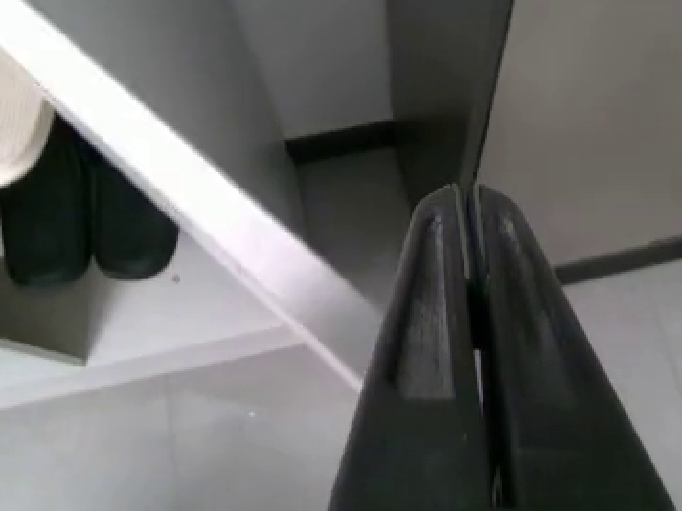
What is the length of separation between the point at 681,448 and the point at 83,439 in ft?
3.04

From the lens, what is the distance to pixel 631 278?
1.00m

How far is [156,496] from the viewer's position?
0.99m

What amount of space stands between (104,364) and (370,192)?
0.48 meters

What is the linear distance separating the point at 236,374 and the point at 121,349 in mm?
198

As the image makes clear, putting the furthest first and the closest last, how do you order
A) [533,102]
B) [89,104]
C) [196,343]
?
[196,343], [533,102], [89,104]

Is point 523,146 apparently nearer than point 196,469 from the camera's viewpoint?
Yes

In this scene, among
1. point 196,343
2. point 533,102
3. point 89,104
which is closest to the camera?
point 89,104

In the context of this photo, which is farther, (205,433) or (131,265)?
(205,433)

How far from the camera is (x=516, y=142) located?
45.9 centimetres

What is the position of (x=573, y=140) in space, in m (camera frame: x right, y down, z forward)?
(0.183, -0.091, 0.477)

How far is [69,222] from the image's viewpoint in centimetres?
65.7

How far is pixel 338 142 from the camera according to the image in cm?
106.1

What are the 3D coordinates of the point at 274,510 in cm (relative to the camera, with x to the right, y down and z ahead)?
(-9.5, 38.2, 97.9)

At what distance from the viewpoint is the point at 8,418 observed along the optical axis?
1.04 meters

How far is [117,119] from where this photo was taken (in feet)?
0.54

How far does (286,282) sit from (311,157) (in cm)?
95.3

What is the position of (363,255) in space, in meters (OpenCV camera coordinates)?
(0.039, -0.001, 1.048)

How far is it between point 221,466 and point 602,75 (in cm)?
82.3

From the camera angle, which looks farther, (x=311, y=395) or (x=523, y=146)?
(x=311, y=395)

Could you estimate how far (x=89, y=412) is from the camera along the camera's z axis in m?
1.03

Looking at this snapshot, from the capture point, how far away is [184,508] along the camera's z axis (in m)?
0.99

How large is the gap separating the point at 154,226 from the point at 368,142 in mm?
511
